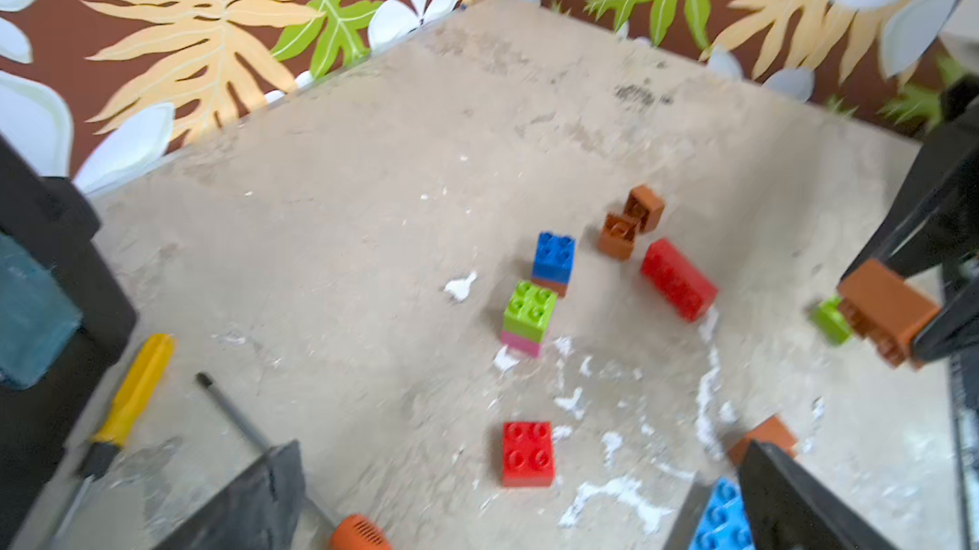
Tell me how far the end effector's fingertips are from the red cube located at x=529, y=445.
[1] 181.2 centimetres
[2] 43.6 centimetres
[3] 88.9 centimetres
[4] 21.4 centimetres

4

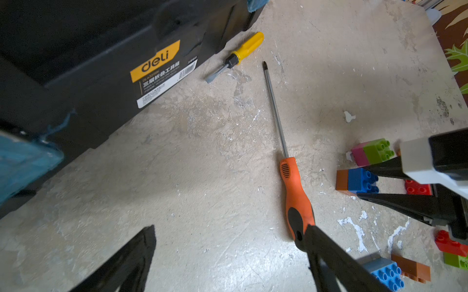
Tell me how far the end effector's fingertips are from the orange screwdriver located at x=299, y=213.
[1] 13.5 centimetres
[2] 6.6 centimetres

1

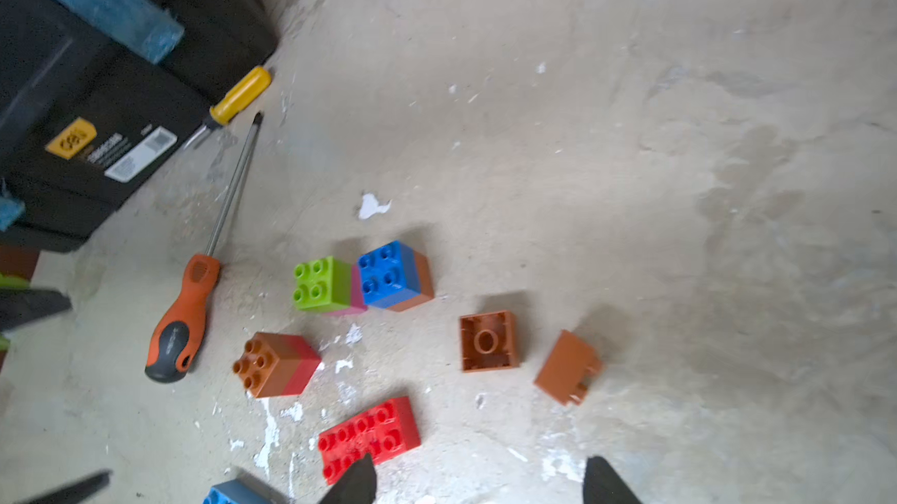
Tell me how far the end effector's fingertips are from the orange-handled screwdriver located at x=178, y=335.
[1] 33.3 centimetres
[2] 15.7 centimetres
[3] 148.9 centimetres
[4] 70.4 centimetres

1

